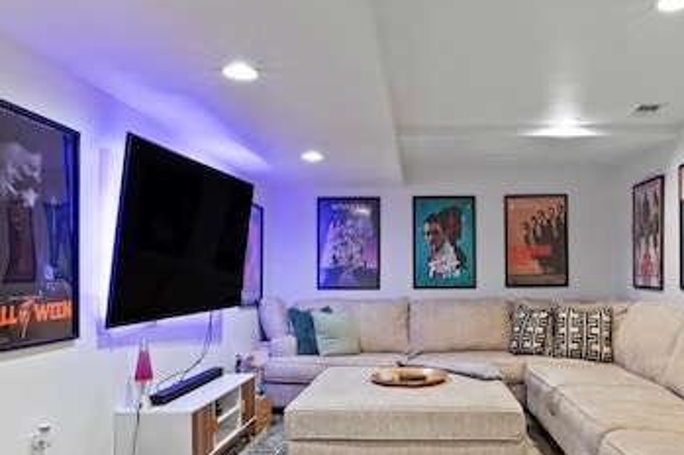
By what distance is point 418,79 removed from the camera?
3.19 meters

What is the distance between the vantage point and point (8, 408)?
231 centimetres

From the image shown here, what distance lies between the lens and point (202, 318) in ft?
13.5

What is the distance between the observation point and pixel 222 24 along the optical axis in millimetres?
2195

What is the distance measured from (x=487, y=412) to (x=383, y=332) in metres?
2.35

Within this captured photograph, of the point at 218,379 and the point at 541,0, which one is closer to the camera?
the point at 541,0

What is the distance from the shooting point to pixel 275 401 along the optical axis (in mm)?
4706

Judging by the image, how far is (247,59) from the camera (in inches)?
99.2

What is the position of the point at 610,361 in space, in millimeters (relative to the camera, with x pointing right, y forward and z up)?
(2184, 4135, -1086)

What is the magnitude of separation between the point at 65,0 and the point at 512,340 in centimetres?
403

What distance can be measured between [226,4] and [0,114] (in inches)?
38.8

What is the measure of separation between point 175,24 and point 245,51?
0.31 meters

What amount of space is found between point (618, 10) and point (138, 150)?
7.53 feet

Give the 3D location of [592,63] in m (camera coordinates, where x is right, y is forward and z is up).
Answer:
(1.33, 2.84, 0.86)

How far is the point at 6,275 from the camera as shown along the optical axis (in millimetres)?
2323

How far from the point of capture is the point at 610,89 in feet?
10.5

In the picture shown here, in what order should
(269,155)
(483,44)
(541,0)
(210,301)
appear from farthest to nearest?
(269,155)
(210,301)
(483,44)
(541,0)

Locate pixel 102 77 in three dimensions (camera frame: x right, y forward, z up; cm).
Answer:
(-108, 286, 68)

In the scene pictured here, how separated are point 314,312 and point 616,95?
306 centimetres

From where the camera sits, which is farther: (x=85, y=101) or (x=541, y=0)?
(x=85, y=101)

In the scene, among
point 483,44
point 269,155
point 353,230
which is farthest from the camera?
point 353,230

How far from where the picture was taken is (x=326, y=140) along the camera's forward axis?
12.7ft
